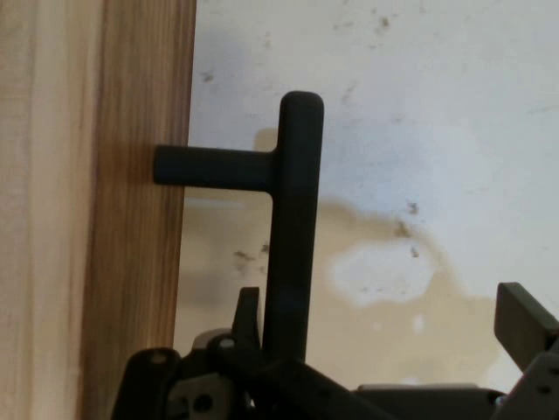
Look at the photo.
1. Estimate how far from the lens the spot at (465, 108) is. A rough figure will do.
24 cm
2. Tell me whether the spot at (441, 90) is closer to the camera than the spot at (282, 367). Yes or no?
No
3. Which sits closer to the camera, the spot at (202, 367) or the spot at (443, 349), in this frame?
The spot at (202, 367)
